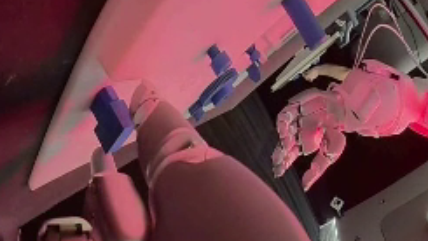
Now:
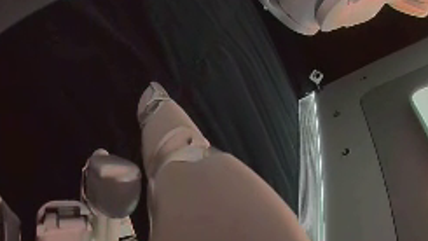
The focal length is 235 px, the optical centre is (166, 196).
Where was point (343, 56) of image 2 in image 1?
[362, 182]
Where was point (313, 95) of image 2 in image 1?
[334, 221]
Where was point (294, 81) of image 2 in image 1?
[316, 209]
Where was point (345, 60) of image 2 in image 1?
[364, 185]
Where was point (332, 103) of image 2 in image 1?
[353, 230]
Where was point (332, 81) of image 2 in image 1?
[352, 207]
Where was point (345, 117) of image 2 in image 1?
out of view
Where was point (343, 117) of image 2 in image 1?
out of view
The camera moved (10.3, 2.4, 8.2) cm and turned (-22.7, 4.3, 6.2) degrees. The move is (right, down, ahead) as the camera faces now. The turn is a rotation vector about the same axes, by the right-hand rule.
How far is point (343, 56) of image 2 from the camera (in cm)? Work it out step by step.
Same point in image 1: (362, 182)
Lens distortion: too large to triangulate
Depth ≈ 244.7 cm
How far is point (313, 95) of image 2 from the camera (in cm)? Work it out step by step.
Same point in image 1: (334, 221)
Lens distortion: too large to triangulate
Depth ≈ 292.9 cm
